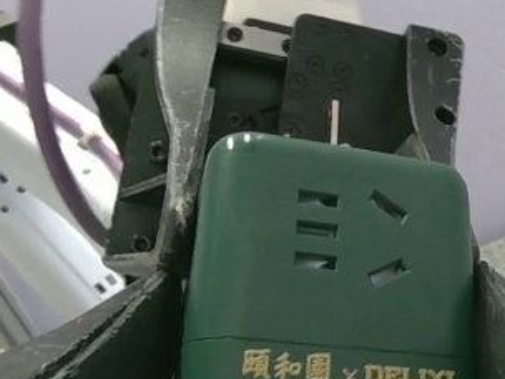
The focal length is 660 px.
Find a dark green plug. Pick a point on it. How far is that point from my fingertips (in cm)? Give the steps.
Where the fingertips would meet: at (322, 285), depth ≈ 14.9 cm
Dark green plug: at (328, 344), depth ≈ 11.5 cm
Ahead = object depth - fingertip depth = 11.5 - 14.9 = -3.4 cm
Right of the fingertips ≈ 0.2 cm
Down from the fingertips ≈ 0.6 cm
Distance = √(ahead² + right² + down²) = √((-3.4)² + 0.2² + 0.6²) = 3.5 cm
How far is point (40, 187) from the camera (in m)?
0.388
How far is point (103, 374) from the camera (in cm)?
9.9
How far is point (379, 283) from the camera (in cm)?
12.3
